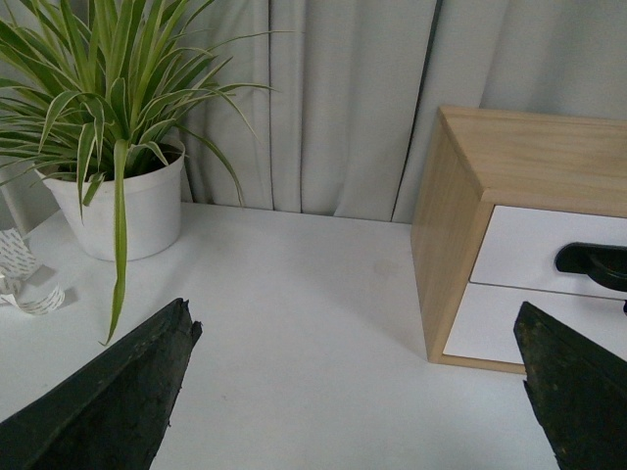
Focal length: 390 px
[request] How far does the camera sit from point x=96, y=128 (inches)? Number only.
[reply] 14.3
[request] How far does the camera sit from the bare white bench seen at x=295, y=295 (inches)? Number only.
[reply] 20.1
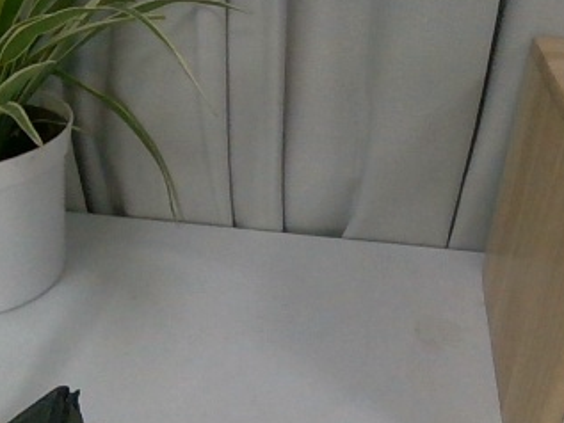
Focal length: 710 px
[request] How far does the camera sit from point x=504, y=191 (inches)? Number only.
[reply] 22.5
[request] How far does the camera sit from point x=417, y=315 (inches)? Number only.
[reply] 22.7
